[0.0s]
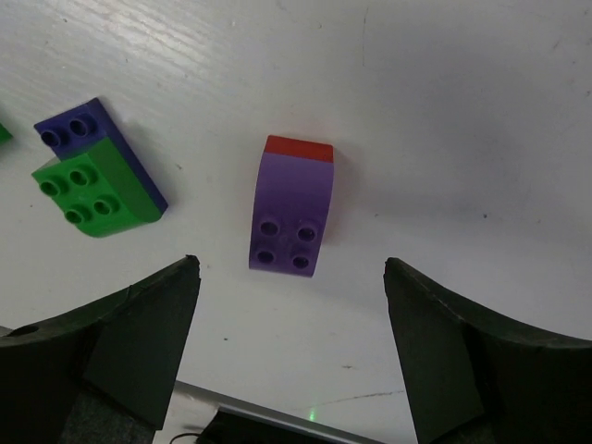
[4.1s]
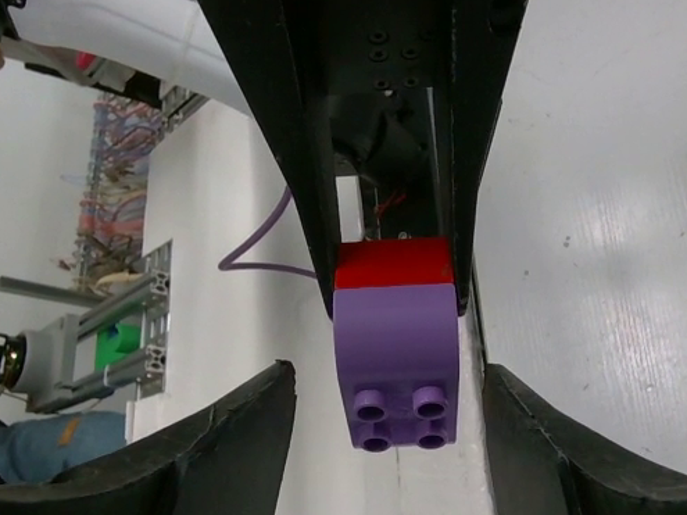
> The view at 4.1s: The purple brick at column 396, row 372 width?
~0.031 m.
